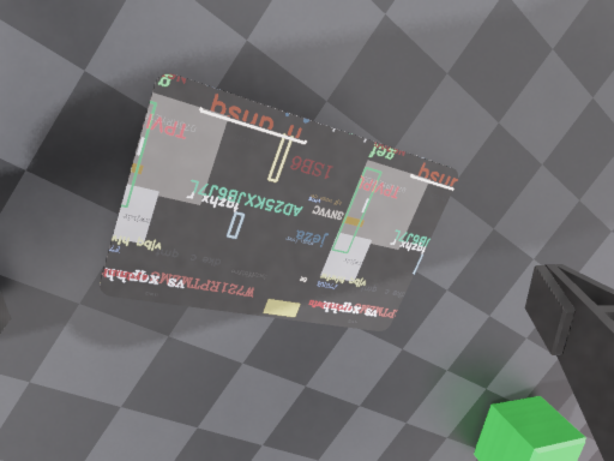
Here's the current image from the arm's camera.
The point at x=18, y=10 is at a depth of 9.8 cm.
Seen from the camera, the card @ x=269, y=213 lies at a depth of 13.3 cm.
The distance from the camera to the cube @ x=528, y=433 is 18.7 cm.
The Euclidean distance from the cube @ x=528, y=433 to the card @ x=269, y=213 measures 12.8 cm.
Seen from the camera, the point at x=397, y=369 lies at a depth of 17.4 cm.
